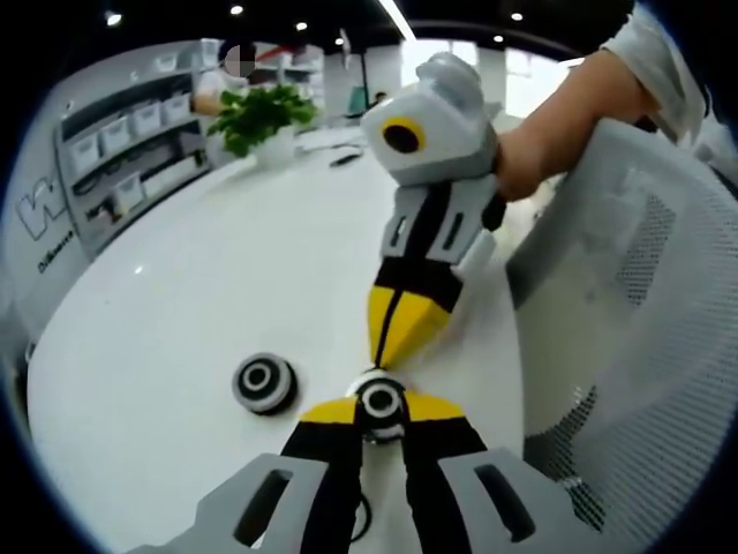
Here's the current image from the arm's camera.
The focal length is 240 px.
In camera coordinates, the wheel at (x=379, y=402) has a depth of 12.0cm.
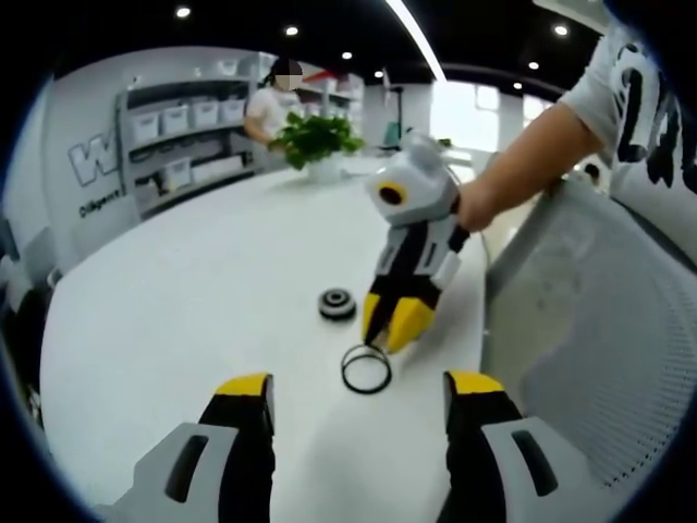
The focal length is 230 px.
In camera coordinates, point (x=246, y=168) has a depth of 226.0cm.
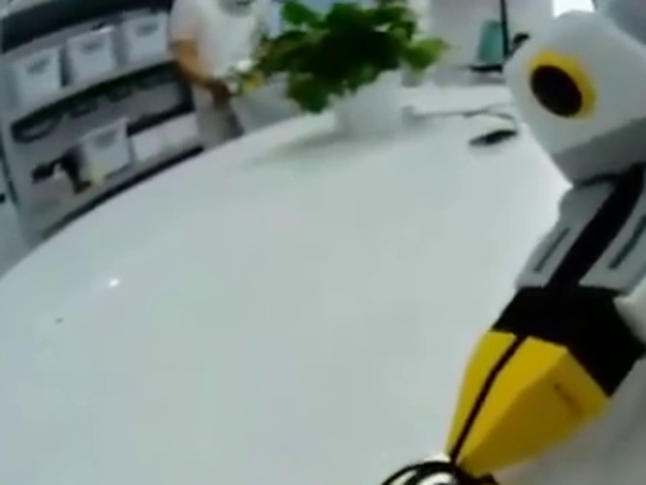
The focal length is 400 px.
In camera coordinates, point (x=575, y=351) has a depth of 8.8cm.
